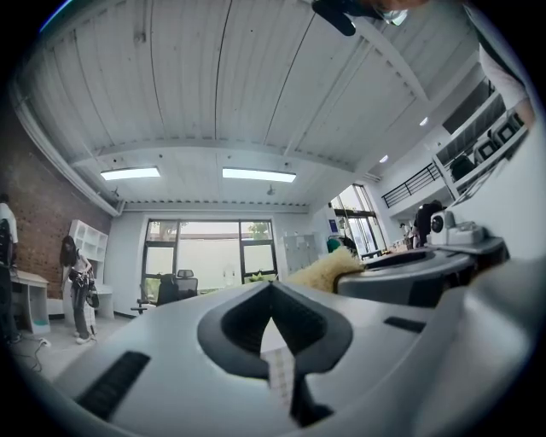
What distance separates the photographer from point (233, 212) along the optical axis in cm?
327.8

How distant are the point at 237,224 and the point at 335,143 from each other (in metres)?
2.973

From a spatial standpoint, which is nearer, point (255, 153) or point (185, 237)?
point (255, 153)

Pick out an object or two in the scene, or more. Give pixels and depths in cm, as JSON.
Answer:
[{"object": "scrubber", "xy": [323, 272], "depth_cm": 9.5}]

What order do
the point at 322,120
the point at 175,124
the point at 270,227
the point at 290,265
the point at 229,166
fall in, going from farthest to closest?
the point at 270,227
the point at 290,265
the point at 229,166
the point at 322,120
the point at 175,124

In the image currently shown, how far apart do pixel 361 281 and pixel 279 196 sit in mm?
3291

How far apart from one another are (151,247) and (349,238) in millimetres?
5534

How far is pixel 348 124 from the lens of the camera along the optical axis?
59.26 inches

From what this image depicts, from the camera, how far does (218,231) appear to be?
331.1 cm

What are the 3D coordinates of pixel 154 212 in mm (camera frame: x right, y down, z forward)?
(-2930, -147, 2625)

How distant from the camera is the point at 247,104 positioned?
121.0 cm

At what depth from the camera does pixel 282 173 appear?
1.923m

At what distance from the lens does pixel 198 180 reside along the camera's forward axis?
2.292m

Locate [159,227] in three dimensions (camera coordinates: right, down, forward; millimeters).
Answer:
(-2956, 256, 2798)

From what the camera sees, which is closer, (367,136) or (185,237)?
(367,136)

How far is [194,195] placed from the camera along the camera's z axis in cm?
271.7

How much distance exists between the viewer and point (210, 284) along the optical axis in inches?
108.16

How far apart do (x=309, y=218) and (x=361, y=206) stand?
3681mm
